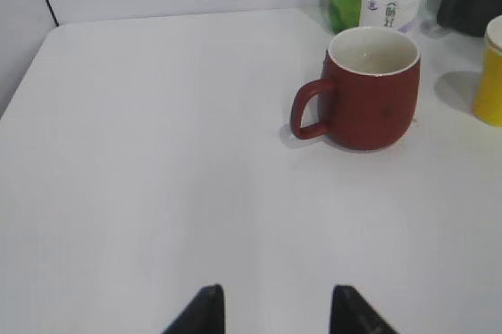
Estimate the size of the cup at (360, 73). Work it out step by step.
Actual span ≈ 11.1 cm
Edges: (346, 146), (369, 27)
Apparent span = sqrt((369 - 346)^2 + (146 - 27)^2) = 121 px
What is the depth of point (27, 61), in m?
0.569
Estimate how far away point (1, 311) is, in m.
0.317
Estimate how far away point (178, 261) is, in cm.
33.9
